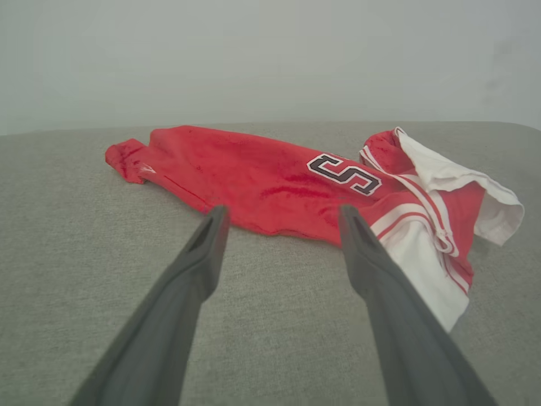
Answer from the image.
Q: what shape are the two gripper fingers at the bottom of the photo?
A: they're long and narrow with blunt, rounded tips.
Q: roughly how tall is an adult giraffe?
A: an adult giraffe is usually about 4.5 to 5.5 metres tall.
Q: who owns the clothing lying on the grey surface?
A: can't tell from a photo
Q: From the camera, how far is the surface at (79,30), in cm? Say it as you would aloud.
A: Forty-seven centimetres.
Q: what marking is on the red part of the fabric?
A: there's a dark character with a white outline that looks like an s or a 5.
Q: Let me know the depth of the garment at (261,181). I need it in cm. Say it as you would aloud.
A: Twenty-eight centimetres.
